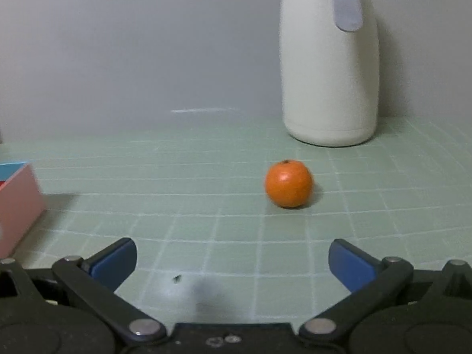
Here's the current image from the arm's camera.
grip width for the tangerine at pixel column 289, row 183 (inches)	1.6
farther from lens, the white jug at pixel column 329, row 59 or the tangerine at pixel column 289, row 183	white jug
camera-to-green bench at pixel column 441, row 203 distance (inches)	8.8
